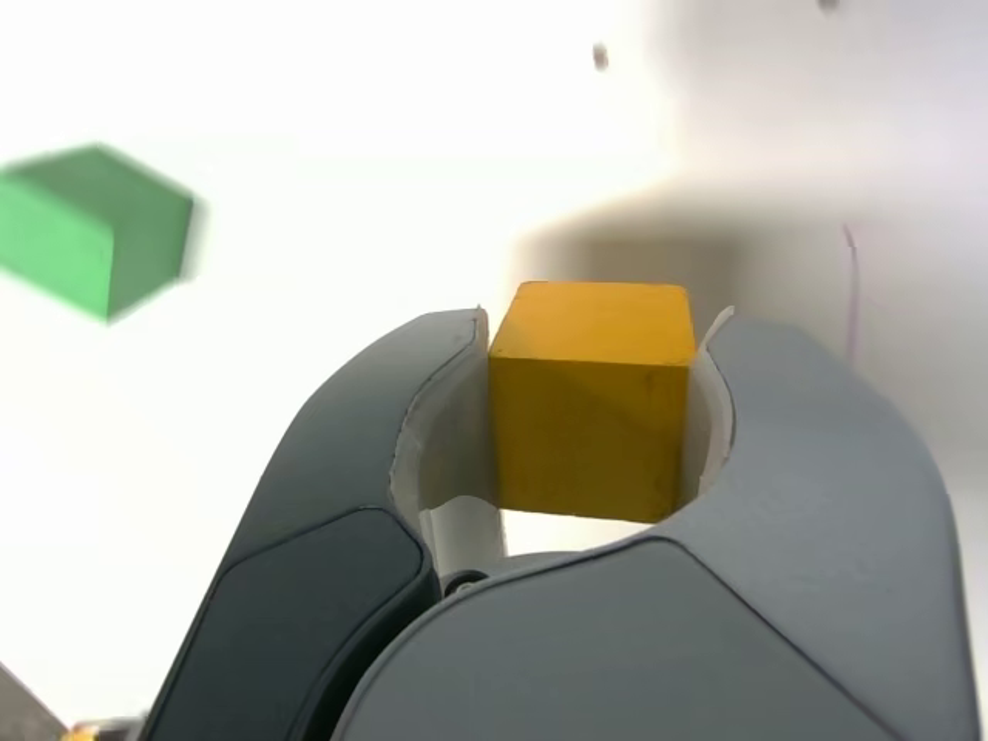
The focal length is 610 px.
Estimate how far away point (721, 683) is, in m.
0.050
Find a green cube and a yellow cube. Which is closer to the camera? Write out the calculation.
Green cube: pixel (94, 227), depth ≈ 18.9 cm
Yellow cube: pixel (592, 358), depth ≈ 11.1 cm
Depths: 11.1 < 18.9
Closer to the camera: yellow cube
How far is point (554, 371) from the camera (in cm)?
11.3
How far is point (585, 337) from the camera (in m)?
0.119
